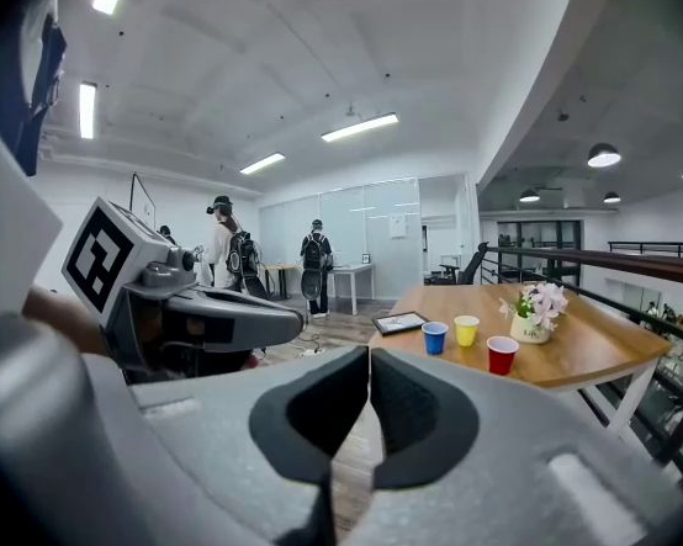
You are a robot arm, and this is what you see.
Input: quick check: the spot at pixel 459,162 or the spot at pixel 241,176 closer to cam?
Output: The spot at pixel 459,162.
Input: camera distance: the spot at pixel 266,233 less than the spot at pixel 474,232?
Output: No.
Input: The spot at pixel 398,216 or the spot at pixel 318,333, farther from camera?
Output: The spot at pixel 398,216.
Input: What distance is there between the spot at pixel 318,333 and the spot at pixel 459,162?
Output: About 3.77 meters.
